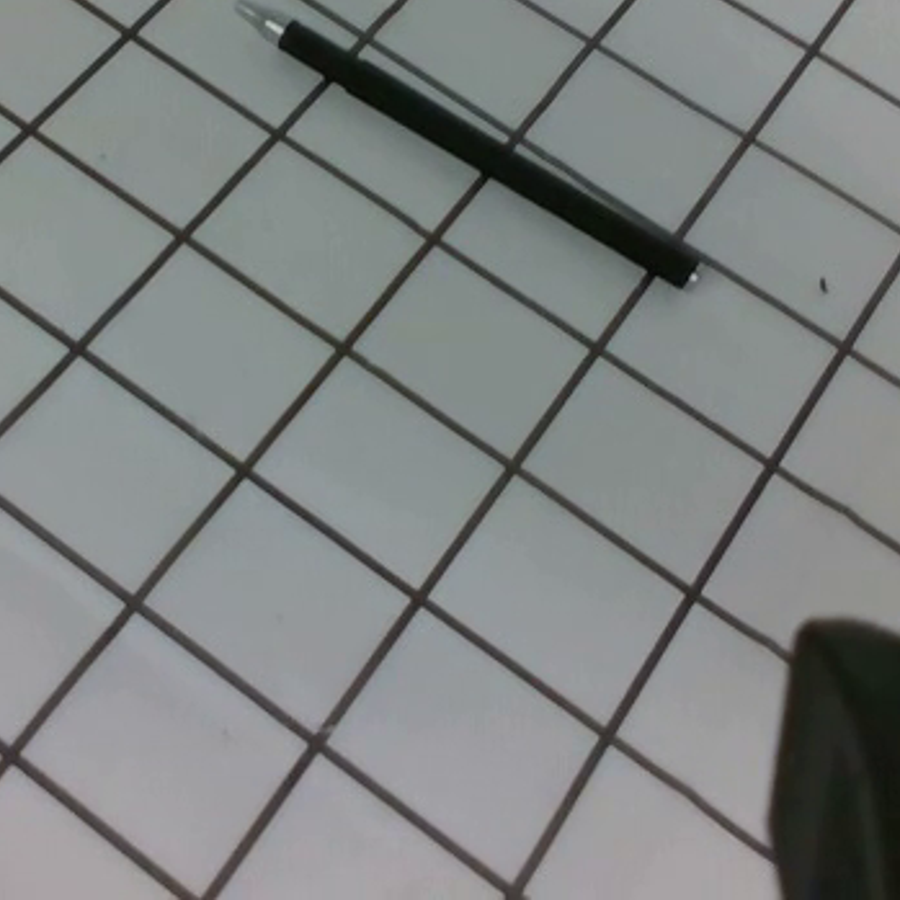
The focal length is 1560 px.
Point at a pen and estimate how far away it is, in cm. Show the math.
Location: (630, 235)
Edge pixels: (238, 4), (695, 274)
Span in pixels = √((695 - 238)² + (274 - 4)²) = 531 px
True span ≈ 14.1 cm
Depth = focal length · true span / span in pixels = 1560 · 14.1 / 531 = 41.4 cm
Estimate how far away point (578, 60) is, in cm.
43.6
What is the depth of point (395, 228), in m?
0.404
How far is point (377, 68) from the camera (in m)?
0.421
